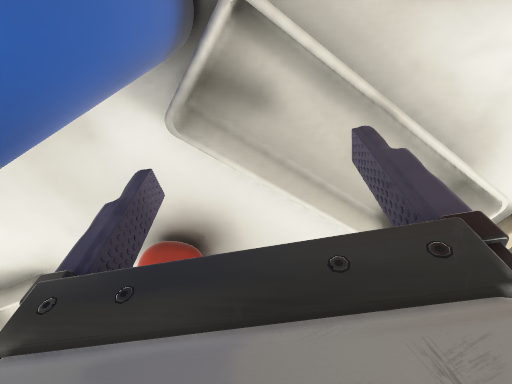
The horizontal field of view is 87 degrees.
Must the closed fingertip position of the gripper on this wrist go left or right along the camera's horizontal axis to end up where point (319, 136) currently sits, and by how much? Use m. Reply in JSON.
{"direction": "right", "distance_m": 0.048}

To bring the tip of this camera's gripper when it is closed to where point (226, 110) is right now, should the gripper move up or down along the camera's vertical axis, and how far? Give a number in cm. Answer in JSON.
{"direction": "up", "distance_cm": 4.0}

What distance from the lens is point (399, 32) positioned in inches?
6.35

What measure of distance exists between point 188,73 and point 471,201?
21.6 cm

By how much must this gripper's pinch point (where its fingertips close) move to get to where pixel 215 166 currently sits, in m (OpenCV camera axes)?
(-0.029, -0.005, 0.061)

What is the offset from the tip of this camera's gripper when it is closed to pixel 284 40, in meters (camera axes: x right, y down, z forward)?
(0.019, -0.073, 0.007)

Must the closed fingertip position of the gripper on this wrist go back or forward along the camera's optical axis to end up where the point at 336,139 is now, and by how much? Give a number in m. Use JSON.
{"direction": "forward", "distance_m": 0.043}

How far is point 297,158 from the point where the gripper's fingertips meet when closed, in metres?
0.063

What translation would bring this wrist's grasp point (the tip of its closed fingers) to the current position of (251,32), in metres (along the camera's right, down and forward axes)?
(0.000, -0.077, 0.004)

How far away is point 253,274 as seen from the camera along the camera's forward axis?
61 millimetres

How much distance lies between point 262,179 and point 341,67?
0.074 meters

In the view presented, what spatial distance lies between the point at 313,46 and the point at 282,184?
0.266 ft

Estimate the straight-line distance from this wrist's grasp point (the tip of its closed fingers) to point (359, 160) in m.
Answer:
0.057

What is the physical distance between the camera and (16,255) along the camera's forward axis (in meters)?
0.270

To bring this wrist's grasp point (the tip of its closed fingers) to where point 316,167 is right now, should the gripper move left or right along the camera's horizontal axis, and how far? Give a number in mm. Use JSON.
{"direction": "right", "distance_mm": 49}

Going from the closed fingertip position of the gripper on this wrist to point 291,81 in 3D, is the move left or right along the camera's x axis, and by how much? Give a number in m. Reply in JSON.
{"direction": "right", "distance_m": 0.025}

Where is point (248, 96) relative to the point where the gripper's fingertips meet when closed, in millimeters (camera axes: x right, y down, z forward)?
(-2, -47, 25)

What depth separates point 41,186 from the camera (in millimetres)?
223

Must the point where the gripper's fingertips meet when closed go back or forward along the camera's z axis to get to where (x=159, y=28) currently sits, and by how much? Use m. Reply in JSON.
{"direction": "back", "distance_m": 0.054}

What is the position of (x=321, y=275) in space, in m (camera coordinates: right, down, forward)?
(0.014, 0.018, 0.057)
